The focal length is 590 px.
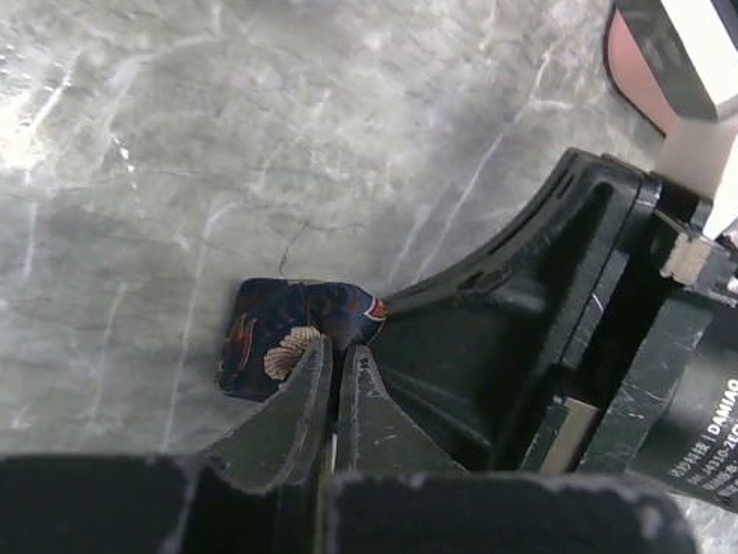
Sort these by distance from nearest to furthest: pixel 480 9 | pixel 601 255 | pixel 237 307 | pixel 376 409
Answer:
pixel 376 409 → pixel 601 255 → pixel 237 307 → pixel 480 9

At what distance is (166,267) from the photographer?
0.179 meters

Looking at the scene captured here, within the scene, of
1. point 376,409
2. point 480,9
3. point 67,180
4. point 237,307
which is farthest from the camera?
point 480,9

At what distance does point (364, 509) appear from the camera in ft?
0.105

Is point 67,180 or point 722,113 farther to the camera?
point 67,180

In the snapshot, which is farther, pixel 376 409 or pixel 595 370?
pixel 595 370

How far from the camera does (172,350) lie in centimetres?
18.2

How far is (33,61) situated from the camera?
6.06 inches

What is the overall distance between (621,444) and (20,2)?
18.4 centimetres

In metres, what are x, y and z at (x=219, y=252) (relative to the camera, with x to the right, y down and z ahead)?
(-0.047, -0.008, 0.188)

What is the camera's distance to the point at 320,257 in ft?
0.683

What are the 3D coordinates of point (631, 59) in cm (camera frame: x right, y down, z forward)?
(12.0, -9.9, 26.9)

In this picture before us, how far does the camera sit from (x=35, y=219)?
0.158 meters

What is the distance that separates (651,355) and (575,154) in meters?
0.059

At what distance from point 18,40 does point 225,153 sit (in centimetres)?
6.1

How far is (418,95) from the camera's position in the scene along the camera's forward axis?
224 mm

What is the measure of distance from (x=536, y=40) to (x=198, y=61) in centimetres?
15.0

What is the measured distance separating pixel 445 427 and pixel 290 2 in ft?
0.464

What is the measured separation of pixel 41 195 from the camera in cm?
15.8

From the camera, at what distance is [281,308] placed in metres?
0.165

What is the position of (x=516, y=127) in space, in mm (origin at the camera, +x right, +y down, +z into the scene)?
(64, -64, 254)

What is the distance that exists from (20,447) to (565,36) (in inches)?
10.32

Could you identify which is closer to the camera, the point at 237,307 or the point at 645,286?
the point at 645,286
